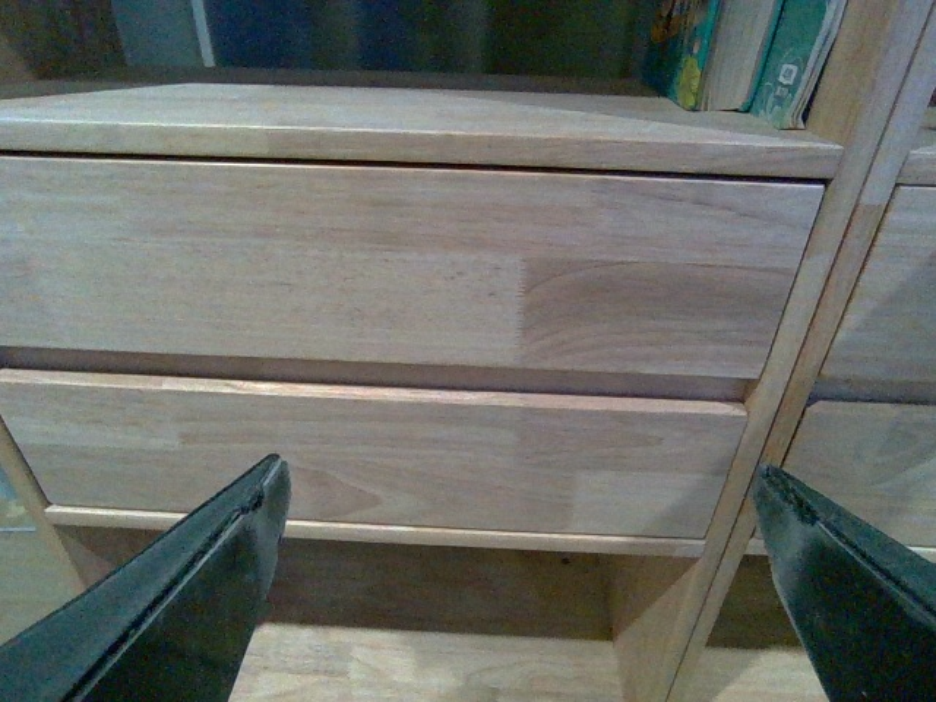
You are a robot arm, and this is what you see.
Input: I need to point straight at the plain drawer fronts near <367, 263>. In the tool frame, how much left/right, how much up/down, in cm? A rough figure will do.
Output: Move the gripper 7 cm left and 6 cm down.
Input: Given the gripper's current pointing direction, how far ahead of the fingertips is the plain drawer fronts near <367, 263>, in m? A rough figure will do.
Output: About 0.27 m, forward only.
